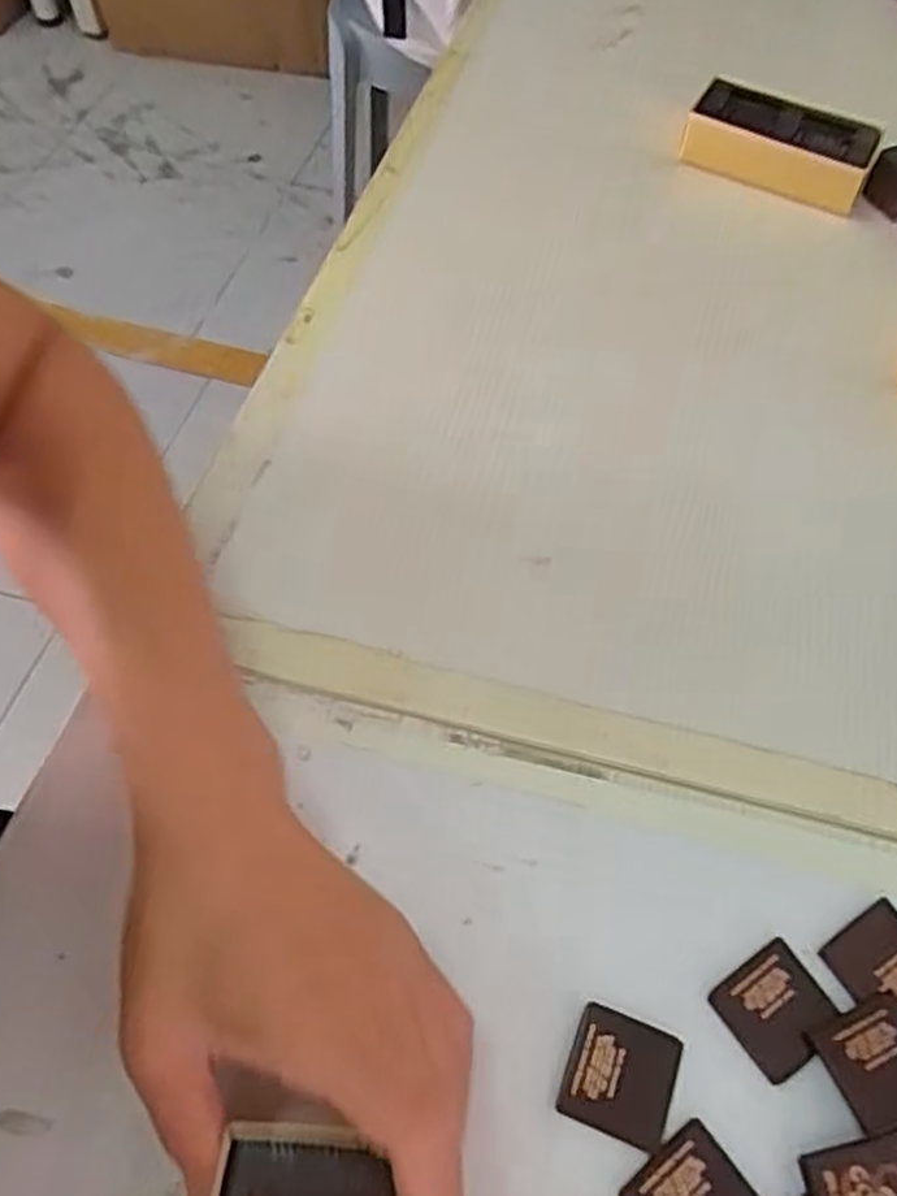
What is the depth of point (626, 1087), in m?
0.289
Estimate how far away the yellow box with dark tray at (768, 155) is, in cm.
56.5
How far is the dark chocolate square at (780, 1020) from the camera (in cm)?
30.4
